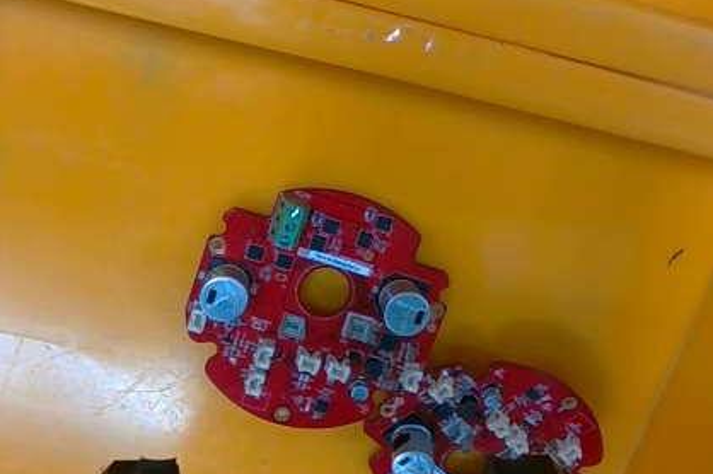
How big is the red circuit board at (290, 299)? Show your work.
True size: about 9.1 cm
Endpoints: (199, 269), (430, 347)
Size in pixels = sqrt((430 - 199)^2 + (347 - 269)^2) = 244 px
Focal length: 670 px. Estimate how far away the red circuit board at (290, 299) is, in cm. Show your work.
Distance from the camera = focal length * true size / size in pixels = 670 * 9.1 / 244 = 25.0 cm
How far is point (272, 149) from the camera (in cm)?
23.6
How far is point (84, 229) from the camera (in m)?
0.243
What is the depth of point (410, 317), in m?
0.232
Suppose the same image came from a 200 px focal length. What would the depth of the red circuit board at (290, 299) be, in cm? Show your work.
Distance from the camera = focal length * true size / size in pixels = 200 * 9.1 / 244 = 7.5 cm
